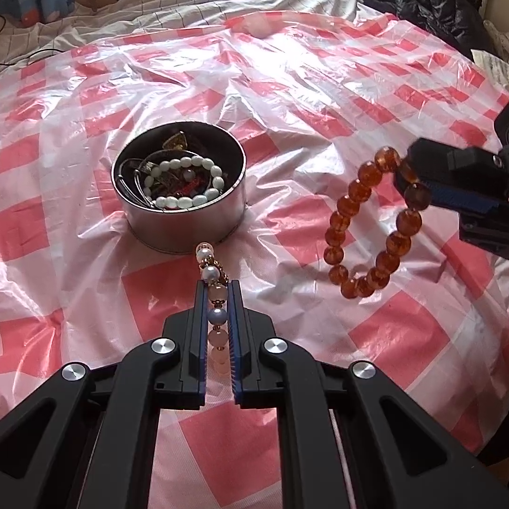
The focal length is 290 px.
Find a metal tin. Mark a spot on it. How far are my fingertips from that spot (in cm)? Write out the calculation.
Where the fingertips would meet: pixel (212, 292), depth ≈ 13.1 cm
Metal tin: pixel (177, 231), depth ≈ 18.9 cm
Forward = object depth − fingertip depth = 18.9 − 13.1 = 5.8 cm
Right of the fingertips ≈ -2.3 cm
Down from the fingertips ≈ -2.5 cm
Straight-line distance = √(forward² + right² + down²) = √(5.8² + (-2.3)² + (-2.5)²) = 6.7 cm
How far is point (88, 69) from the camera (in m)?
0.424
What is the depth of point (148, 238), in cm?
20.2
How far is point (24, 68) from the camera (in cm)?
45.4
